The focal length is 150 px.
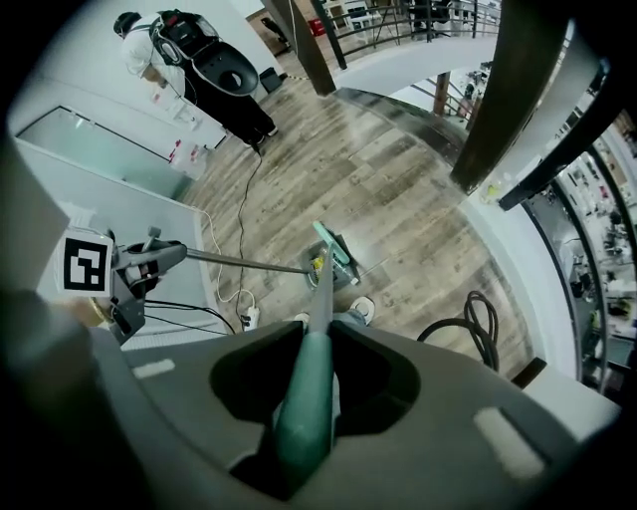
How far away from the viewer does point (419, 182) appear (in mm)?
641

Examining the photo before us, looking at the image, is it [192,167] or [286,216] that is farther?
[192,167]

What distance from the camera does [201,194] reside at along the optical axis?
60.93 inches

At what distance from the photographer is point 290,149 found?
1.026 meters

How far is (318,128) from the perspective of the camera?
3.147ft

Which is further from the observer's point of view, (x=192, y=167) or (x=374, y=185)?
(x=192, y=167)

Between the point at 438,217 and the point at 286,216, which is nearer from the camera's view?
the point at 438,217

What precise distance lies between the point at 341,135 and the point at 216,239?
1322mm

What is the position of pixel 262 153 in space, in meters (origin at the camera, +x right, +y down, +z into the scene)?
(-0.503, -0.856, 1.161)

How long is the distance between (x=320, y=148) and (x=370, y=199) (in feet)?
1.736

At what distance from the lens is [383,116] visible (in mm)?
768

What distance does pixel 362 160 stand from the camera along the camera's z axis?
780mm

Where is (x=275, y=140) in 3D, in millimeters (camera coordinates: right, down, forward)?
(-385, -961, 1129)

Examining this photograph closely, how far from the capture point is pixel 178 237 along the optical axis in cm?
112.6

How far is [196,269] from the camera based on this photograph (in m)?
1.152

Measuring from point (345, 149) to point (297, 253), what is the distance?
0.709m

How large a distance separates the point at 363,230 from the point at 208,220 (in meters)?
1.508
